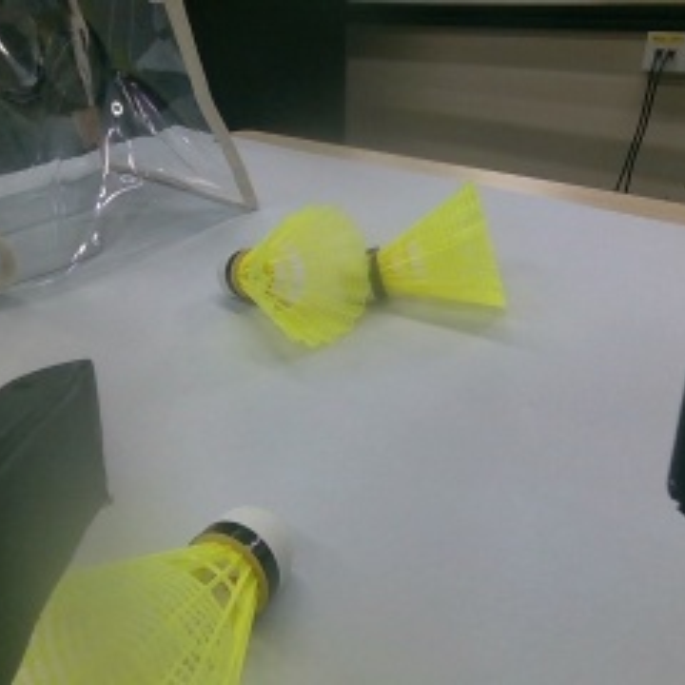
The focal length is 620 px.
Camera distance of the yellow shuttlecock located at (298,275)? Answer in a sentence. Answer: From the lens, the yellow shuttlecock located at (298,275) is about 29.8 cm away.
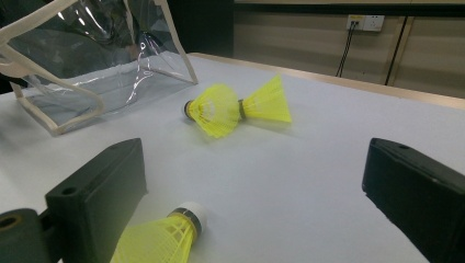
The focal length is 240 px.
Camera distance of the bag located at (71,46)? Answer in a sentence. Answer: From the lens, the bag located at (71,46) is about 29.6 cm away.
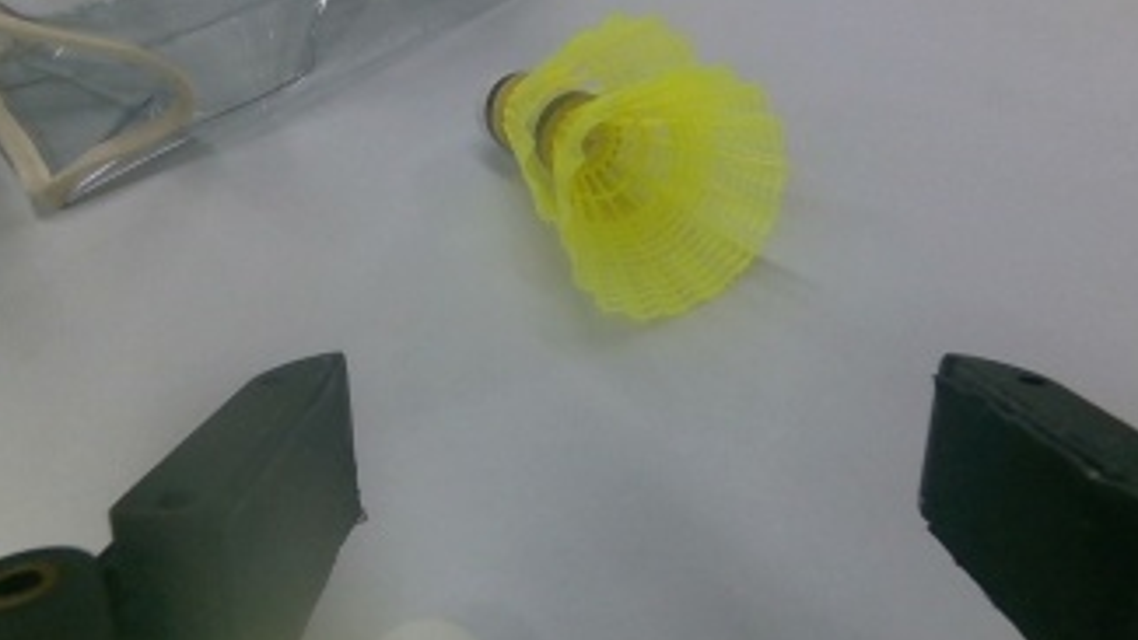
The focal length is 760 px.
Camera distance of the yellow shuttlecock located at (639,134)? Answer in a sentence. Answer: From the lens, the yellow shuttlecock located at (639,134) is about 22.3 cm away.
